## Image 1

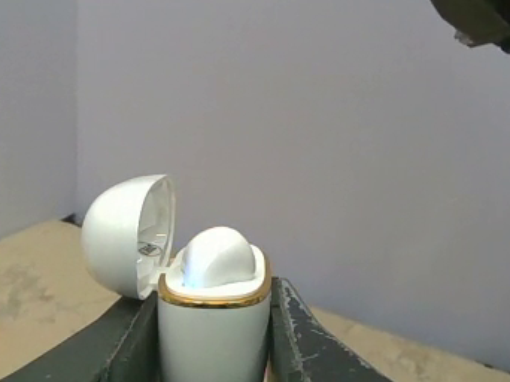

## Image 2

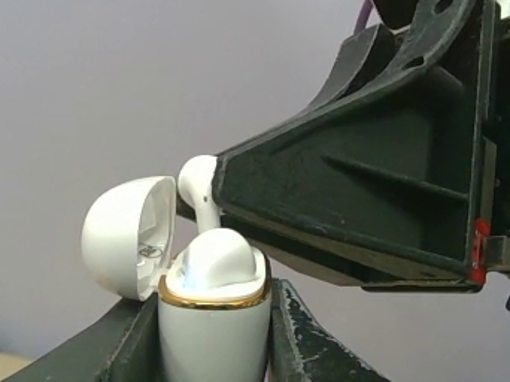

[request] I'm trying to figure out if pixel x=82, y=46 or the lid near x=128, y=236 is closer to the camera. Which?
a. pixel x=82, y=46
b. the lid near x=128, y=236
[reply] b.
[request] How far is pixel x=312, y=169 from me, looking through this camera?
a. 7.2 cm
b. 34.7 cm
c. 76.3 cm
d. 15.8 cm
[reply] d.
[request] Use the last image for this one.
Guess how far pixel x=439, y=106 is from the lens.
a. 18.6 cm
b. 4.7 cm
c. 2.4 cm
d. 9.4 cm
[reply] a.
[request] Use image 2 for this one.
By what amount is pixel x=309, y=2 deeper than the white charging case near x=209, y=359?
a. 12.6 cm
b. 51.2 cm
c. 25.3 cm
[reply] b.
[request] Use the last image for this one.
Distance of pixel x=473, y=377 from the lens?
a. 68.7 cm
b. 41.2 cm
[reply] a.
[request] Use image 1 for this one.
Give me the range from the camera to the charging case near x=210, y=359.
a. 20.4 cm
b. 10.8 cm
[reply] b.
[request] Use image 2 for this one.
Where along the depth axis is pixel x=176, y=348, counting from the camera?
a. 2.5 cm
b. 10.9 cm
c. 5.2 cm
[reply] b.
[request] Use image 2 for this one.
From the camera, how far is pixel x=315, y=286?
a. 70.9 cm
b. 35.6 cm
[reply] a.
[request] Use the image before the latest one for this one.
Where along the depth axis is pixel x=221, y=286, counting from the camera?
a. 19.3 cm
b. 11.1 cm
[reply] b.
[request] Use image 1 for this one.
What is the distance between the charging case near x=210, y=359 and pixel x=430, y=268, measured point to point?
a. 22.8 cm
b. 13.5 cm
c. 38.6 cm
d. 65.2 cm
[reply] d.
